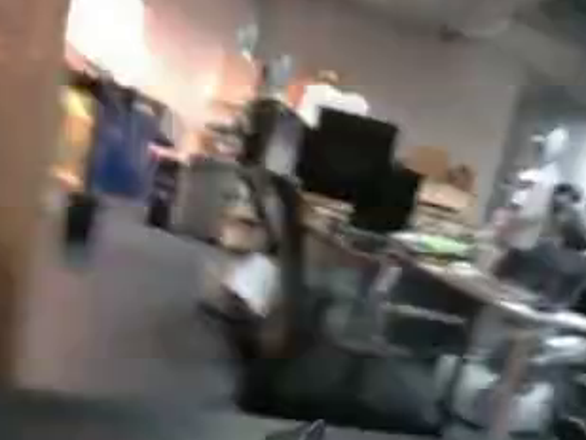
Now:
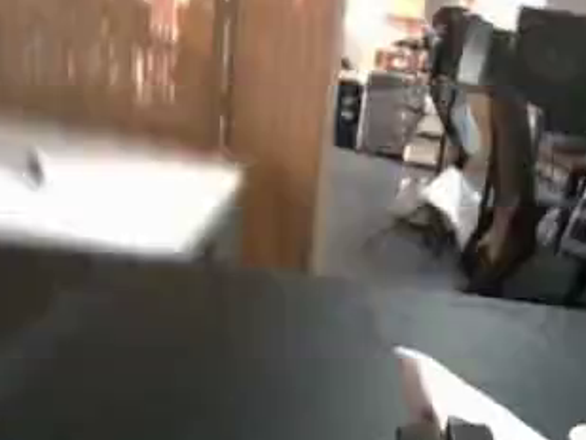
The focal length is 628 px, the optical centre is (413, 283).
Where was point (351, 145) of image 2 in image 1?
[164, 224]
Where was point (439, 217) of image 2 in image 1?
[238, 304]
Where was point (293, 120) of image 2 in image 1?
[9, 189]
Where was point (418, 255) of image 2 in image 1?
[213, 343]
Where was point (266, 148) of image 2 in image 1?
out of view
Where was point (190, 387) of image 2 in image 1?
out of view
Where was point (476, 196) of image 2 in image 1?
[283, 285]
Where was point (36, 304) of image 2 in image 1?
out of view
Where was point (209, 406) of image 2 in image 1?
out of view
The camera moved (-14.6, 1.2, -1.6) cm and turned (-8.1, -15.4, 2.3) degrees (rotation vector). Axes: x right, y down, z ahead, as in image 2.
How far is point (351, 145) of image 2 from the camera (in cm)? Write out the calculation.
Match in image 1: (164, 224)
Lens distortion: small
Corrected for the turn = (164, 224) rotated by (8.1, 15.4, -2.3) degrees = (338, 146)
Parallax in x = 338 - 351 = -13 px
Pixels from centre = 338 - 413 = -75 px
Depth = (focal length * move right - pixels from centre * move ahead) / parallax = (628 * (-14.6) - (-75) * (-1.6)) / (-13) = (-9168.8 - 120) / (-13) = -9288.8 / (-13) = 714.5 cm
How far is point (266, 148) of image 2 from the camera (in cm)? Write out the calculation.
Match in image 1: out of view, so can't triangulate
Depth by eye: about 114.2 cm
